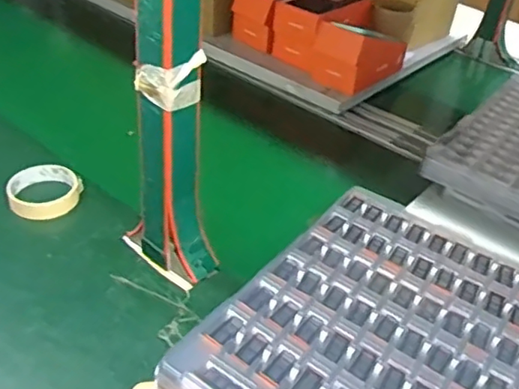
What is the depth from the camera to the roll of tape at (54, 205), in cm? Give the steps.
Edges: (5, 189), (83, 189)
Actual size across the view ≈ 10.3 cm
Size in the image = 83 − 5 = 78 px
Focal length ≈ 590 px
Distance = focal length × actual size / size in the image = 590 × 10.3 / 78 = 77.9 cm
